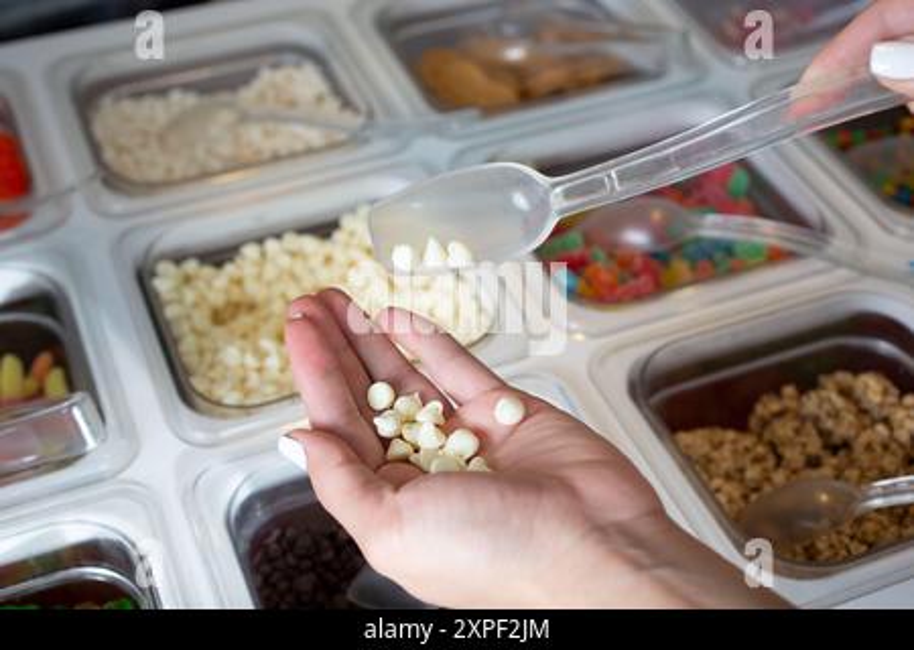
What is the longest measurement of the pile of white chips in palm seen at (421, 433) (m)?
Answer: 0.050 m
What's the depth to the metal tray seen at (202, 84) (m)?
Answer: 0.894 m
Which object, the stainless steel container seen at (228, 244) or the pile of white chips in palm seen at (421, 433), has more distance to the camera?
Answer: the stainless steel container
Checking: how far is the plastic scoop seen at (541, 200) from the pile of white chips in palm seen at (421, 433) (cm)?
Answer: 11.8 cm
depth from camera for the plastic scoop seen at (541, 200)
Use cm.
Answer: 70.3 cm
